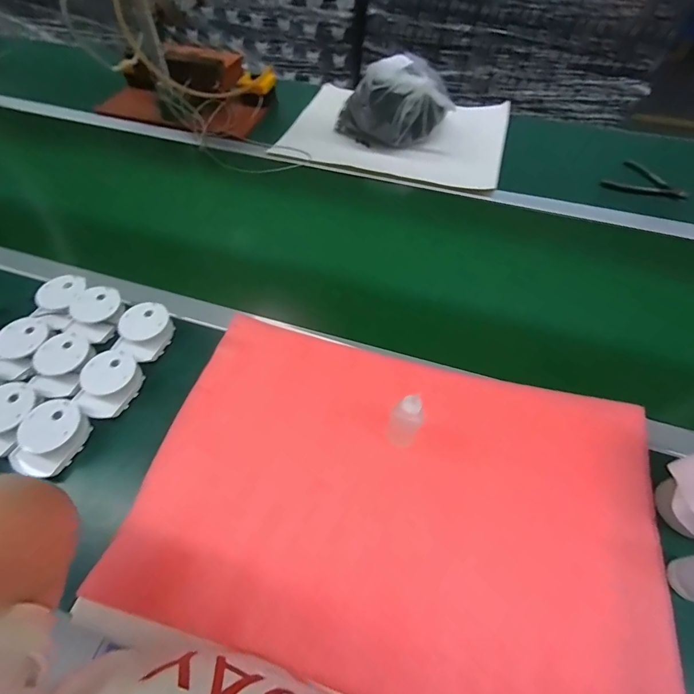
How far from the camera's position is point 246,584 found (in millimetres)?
367

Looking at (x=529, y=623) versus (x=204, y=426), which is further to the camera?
(x=204, y=426)

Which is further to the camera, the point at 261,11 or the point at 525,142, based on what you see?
the point at 261,11

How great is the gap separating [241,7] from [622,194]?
2.152m

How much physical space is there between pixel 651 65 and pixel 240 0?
1.884 m

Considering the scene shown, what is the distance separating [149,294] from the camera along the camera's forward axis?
0.610 metres

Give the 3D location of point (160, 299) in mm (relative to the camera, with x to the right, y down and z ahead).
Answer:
(-297, -75, 621)

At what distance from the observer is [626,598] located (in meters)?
0.369

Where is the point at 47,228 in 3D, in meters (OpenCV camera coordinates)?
(-0.827, -0.326, 1.075)

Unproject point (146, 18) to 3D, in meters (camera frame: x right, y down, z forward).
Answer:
(-0.399, -0.652, 0.774)

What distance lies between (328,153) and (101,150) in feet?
1.853

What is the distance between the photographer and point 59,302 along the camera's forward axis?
0.562 metres

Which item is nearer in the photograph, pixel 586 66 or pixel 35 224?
pixel 35 224

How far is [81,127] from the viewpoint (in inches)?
36.89

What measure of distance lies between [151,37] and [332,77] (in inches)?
60.26

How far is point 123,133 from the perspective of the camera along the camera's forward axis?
3.082ft

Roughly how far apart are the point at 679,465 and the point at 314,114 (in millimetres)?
965

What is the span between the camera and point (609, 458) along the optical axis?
44.5cm

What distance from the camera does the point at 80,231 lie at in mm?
1073

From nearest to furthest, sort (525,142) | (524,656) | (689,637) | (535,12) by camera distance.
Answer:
(524,656) < (689,637) < (525,142) < (535,12)

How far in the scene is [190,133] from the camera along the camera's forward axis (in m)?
0.885

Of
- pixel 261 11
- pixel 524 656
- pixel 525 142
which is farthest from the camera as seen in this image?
pixel 261 11

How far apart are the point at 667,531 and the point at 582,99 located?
191.9 cm
